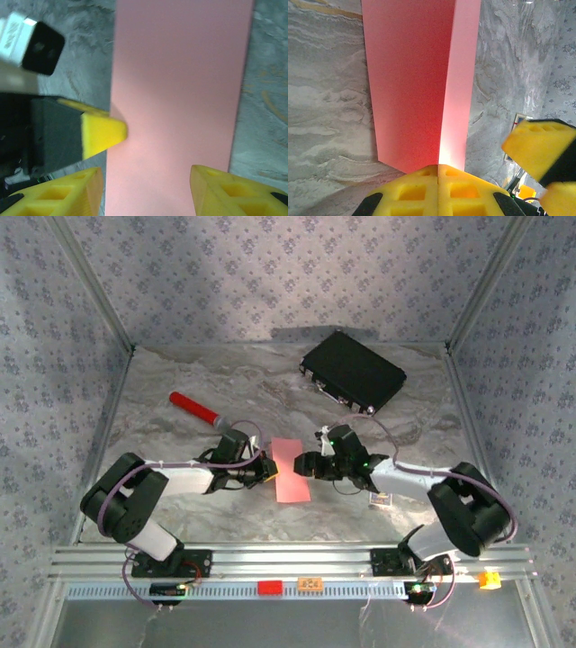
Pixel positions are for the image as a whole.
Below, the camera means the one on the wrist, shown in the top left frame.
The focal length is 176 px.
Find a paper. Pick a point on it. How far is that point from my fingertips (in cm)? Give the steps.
Where the fingertips would meet: at (146, 174), depth ≈ 9.3 cm
Paper: at (180, 81), depth ≈ 13.6 cm
Forward = object depth - fingertip depth = 13.6 - 9.3 = 4.3 cm
Right of the fingertips ≈ 2.6 cm
Down from the fingertips ≈ -5.6 cm
Straight-line distance = √(forward² + right² + down²) = √(4.3² + 2.6² + (-5.6)²) = 7.5 cm
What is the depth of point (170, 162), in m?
0.142
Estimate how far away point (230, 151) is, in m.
0.119
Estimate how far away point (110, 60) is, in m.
0.222
